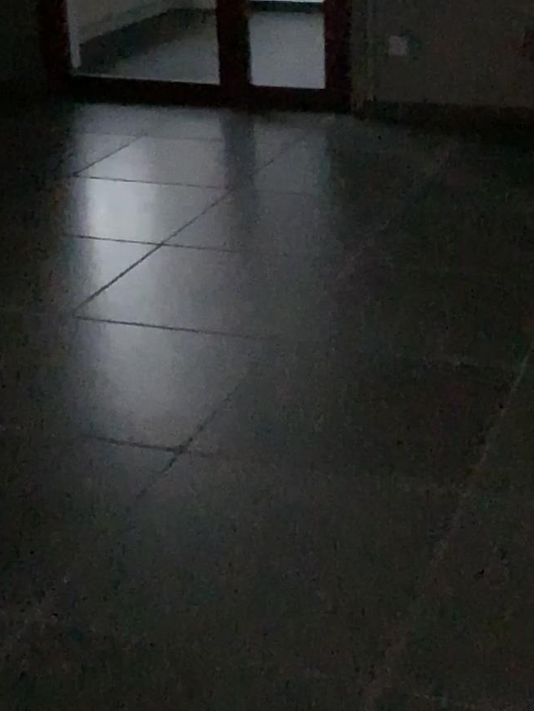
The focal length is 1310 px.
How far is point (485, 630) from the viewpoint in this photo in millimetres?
2429

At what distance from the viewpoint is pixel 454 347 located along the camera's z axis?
3.59m

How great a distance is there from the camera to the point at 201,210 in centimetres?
476

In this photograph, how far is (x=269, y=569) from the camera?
104 inches

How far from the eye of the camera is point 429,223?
454cm

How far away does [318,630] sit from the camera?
2450 mm

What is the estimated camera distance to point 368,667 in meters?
2.34

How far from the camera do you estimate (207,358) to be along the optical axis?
3588 millimetres
